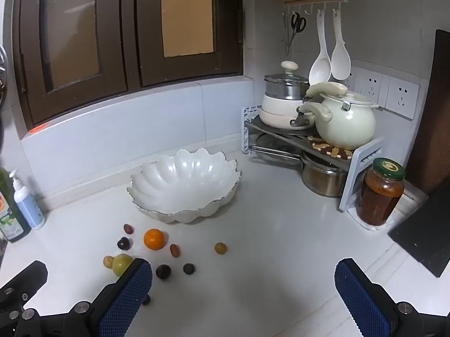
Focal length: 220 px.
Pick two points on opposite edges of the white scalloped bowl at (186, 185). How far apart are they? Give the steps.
Actual size ~ 27.3 cm
Opposite edges: (132, 200), (239, 170)
Apparent size = sqrt((239 - 132)**2 + (200 - 170)**2) = 111 px
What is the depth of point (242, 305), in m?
0.337
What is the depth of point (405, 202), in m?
0.497
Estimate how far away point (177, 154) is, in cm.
63.6
